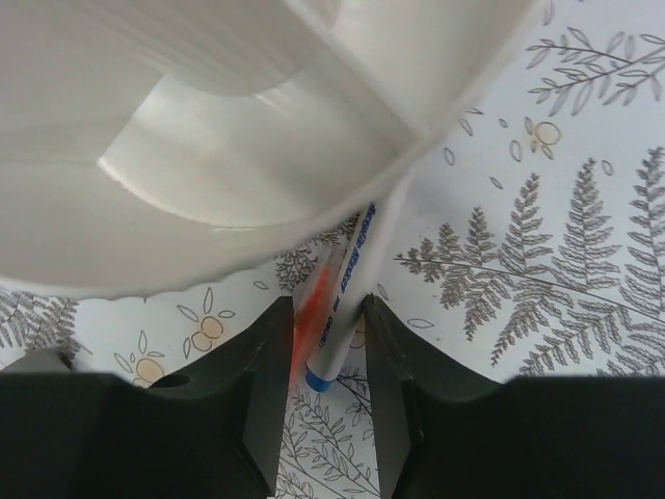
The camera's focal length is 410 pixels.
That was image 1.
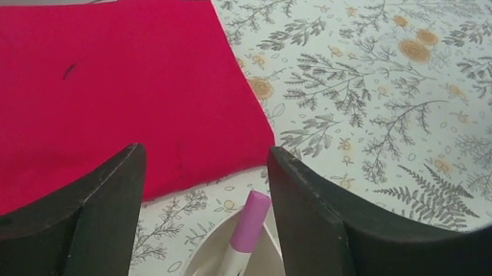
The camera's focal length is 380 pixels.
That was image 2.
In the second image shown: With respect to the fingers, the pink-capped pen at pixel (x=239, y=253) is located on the right.
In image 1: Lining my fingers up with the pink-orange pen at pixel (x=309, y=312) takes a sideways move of 0.8 centimeters left.
